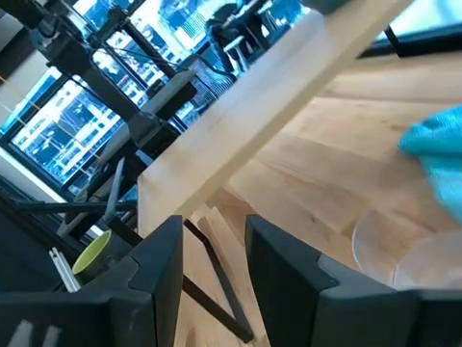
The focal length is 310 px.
<question>i need the depth for the turquoise cloth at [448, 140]</question>
<answer>approximately 0.262 m</answer>
<question>Which way is the turquoise cloth from the fingertips, left or right, and how far?</question>
<answer>right 0.210 m</answer>
